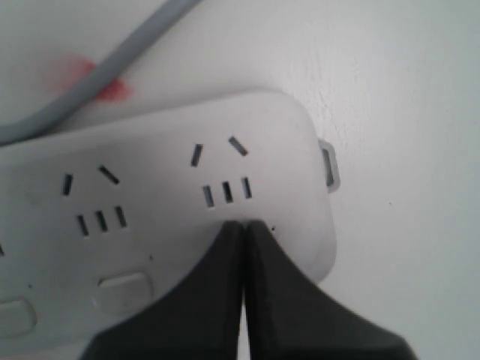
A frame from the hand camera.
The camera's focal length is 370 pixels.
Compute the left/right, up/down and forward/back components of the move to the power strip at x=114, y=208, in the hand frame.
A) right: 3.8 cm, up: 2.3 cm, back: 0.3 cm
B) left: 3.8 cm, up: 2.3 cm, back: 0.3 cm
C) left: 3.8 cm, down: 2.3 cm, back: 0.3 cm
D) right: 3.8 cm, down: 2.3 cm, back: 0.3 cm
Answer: B
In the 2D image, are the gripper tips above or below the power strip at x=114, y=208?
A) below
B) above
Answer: A
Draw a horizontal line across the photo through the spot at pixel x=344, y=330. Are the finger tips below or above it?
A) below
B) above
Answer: B
